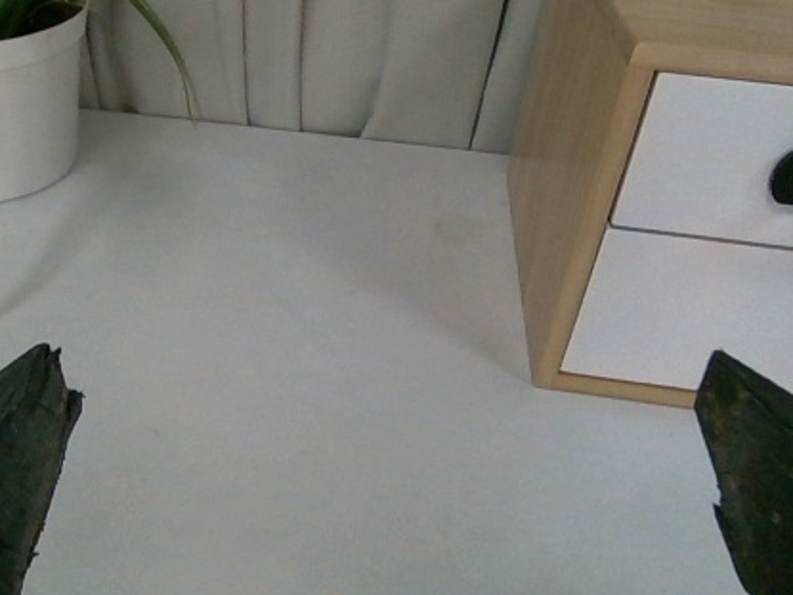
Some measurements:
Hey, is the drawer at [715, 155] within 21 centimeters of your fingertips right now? No
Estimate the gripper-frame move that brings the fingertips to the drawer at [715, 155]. 18.0 centimeters right, 7.4 centimeters down, 24.0 centimeters forward
